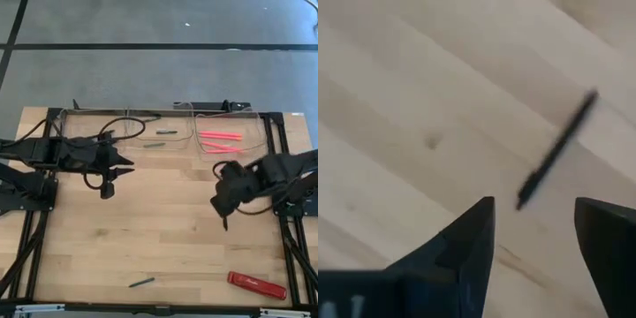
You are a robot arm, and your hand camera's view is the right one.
Prompt: Determine the left-right offset of the black pen at (557, 150) from the fingertips. Report lengths in cm. Round it.
Response: Right 3 centimetres.

Prompt: What forward advance puts the fingertips level with the black pen at (557, 150)? Report lengths in cm. Round it.
Response: 19 centimetres.

